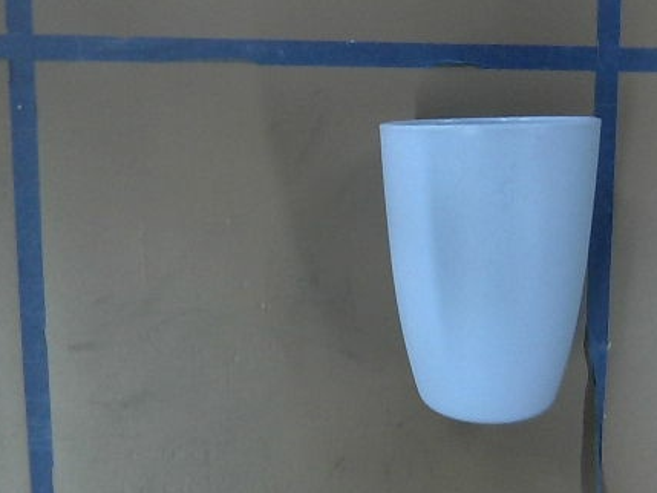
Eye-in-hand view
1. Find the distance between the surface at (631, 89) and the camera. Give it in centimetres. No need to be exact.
29 centimetres
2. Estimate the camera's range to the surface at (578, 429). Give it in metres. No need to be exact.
0.30 metres
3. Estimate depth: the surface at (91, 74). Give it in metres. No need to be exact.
0.29 metres
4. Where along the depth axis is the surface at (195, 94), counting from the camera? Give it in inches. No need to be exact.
11 inches
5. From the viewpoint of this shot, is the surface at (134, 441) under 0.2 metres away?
no
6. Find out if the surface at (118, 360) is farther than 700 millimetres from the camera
no
